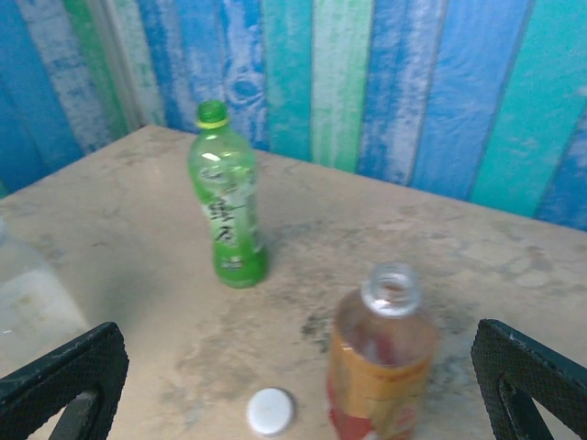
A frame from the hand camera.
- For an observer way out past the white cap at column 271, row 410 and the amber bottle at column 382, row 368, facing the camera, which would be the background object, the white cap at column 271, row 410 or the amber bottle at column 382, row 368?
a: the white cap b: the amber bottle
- b
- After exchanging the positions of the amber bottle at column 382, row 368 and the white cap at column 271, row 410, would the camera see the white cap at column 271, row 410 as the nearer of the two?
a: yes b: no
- a
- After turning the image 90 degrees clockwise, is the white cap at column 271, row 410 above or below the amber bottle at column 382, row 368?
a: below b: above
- b
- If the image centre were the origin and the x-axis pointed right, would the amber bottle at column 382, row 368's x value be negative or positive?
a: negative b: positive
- b
